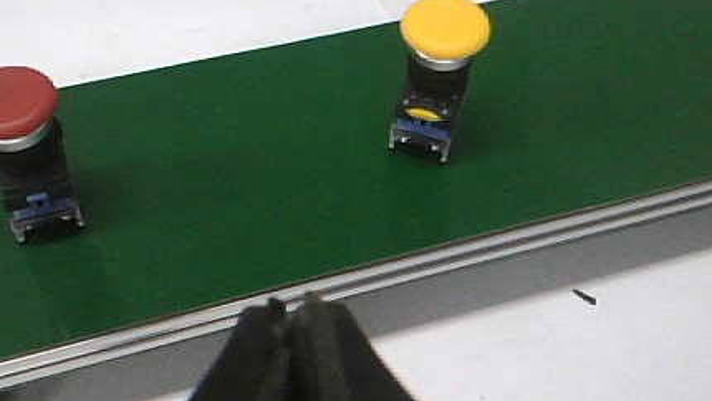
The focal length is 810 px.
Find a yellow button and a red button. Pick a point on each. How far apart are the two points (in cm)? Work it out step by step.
Yellow button: at (444, 25), depth ≈ 33.6 cm
Red button: at (5, 101), depth ≈ 31.4 cm
Difference across the image ≈ 17.7 cm
Depth difference = 33.6 - 31.4 = 2.2 cm
Distance = sqrt(difference across the image^2 + depth difference^2) = sqrt(17.7^2 + 2.2^2) = 17.8 cm
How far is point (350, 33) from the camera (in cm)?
45.0
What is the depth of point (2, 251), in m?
0.360
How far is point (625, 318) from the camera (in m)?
0.416
